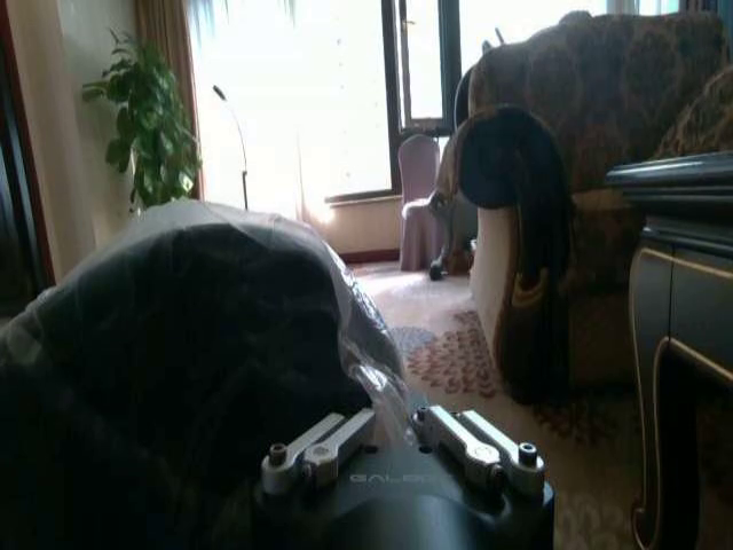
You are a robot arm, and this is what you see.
Is the surface at (475, 299) less than 0.7 meters out from the lens? Yes or no?
No.
Straight-line distance, the surface at (400, 131) to the surface at (475, 299)?
Roughly 2.37 meters.
For this image, determine the depth of the surface at (456, 250).
Maybe 2.77 meters.
Checking: how far is the surface at (139, 371) from the surface at (128, 497)?
Around 0.05 meters.
Give me the depth of the surface at (20, 240).
Close to 3.00 meters.
